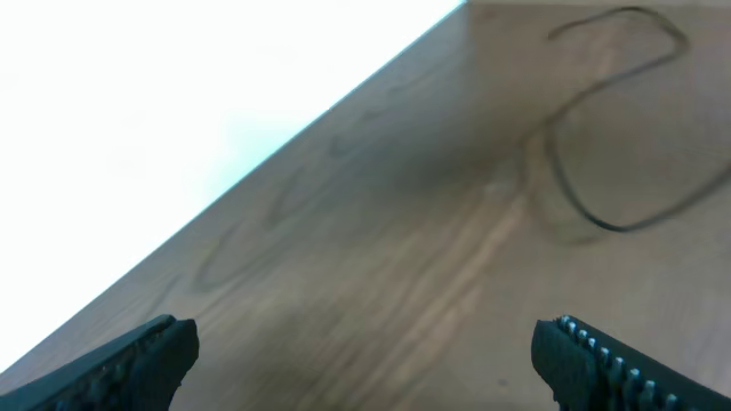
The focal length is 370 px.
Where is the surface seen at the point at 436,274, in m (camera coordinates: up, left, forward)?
(-0.063, -0.064, 0.346)

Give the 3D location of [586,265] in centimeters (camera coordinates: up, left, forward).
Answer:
(-5.2, -19.1, 32.3)

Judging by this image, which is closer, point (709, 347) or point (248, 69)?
point (709, 347)

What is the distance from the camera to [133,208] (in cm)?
41.5

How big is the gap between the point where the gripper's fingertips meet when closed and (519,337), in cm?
23.9

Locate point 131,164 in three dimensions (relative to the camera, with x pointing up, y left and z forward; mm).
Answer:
(45, 257, 400)

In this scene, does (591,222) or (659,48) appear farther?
(659,48)

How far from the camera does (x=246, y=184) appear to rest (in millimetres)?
506

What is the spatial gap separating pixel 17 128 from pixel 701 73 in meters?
0.773

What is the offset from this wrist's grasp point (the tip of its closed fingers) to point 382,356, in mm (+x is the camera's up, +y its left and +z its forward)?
(-88, -12, 205)

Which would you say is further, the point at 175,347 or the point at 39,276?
the point at 39,276

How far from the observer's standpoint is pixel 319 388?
29.2 centimetres

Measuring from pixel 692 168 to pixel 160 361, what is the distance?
0.487m

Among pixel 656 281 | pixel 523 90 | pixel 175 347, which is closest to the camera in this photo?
pixel 175 347

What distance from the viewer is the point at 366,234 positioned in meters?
0.398

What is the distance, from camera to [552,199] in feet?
1.259

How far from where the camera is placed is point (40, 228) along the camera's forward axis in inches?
13.89

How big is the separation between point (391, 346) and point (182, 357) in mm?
240

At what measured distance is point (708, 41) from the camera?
53.7cm

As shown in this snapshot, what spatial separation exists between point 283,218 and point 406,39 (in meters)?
0.467

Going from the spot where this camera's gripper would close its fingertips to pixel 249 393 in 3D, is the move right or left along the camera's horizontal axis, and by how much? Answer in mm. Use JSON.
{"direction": "left", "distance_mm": 95}

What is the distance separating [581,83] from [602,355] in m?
0.557

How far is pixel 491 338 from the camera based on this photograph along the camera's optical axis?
294mm

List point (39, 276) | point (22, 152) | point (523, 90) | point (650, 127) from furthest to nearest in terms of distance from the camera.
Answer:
point (523, 90) > point (650, 127) > point (39, 276) > point (22, 152)

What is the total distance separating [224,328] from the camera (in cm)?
34.8

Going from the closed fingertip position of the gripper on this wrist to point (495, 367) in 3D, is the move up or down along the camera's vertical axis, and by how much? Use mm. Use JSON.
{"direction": "down", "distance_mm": 87}

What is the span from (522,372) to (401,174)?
0.258m
